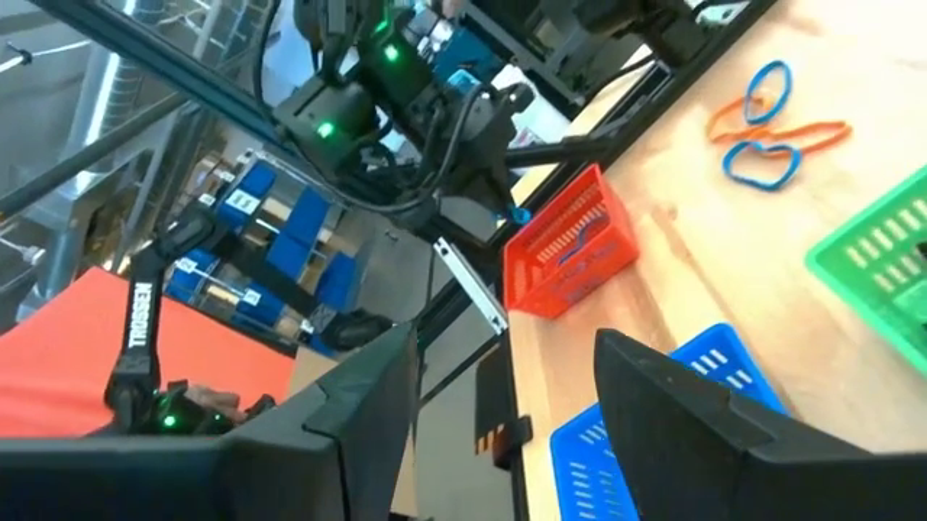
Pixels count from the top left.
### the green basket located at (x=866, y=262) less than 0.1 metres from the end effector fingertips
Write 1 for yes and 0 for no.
0

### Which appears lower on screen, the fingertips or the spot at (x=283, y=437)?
The spot at (x=283, y=437).

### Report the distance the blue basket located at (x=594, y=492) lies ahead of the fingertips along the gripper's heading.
6.0 inches.

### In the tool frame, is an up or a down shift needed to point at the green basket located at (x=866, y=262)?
Down.

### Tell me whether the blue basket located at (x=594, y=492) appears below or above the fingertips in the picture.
Below.

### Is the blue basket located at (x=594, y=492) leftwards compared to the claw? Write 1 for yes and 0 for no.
0

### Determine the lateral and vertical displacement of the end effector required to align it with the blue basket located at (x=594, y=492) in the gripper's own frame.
Right: 3.1 inches; down: 8.2 inches.

